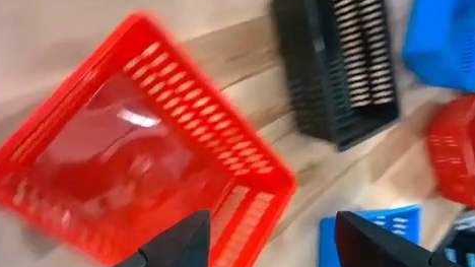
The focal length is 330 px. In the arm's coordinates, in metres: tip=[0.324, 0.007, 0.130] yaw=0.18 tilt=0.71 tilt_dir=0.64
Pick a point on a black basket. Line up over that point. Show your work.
Black basket: at (331, 22)
Going straight down, the gripper lands at: (130, 187)
Error right in the image ≈ 0.208 m
Error up in the image ≈ 0.160 m
Image right, in the arm's axes = (cos(yaw), sin(yaw)) = (cos(0.18), sin(0.18)) = (0.984, 0.179)
Image up, in the arm's axes = (-sin(yaw), cos(yaw)) = (-0.179, 0.984)
Move = error right · image right + error up · image up = 0.208 · (0.984, 0.179) + 0.160 · (-0.179, 0.984) = (0.176, 0.195) m
New position = tip + move = (0.324, 0.007) + (0.176, 0.195) = (0.500, 0.202) m
Distance to move = √(0.176² + 0.195²) = 0.263 m
Lined up before moving (within 0.02 m)? 0.263 ≥ 0.02, so no
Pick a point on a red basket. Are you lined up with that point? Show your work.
Red basket: at (462, 142)
Going straight down, the gripper lands at: (130, 187)
Error right in the image ≈ 0.437 m
Error up in the image ≈ 0.038 m
Image right, in the arm's axes = (cos(yaw), sin(yaw)) = (cos(0.18), sin(0.18)) = (0.984, 0.179)
Image up, in the arm's axes = (-sin(yaw), cos(yaw)) = (-0.179, 0.984)
Move = error right · image right + error up · image up = 0.437 · (0.984, 0.179) + 0.038 · (-0.179, 0.984) = (0.423, 0.116) m
New position = tip + move = (0.324, 0.007) + (0.423, 0.116) = (0.747, 0.123) m
Distance to move = √(0.423² + 0.116²) = 0.439 m
Lined up (within 0.02 m)? 0.439 ≥ 0.02, so no
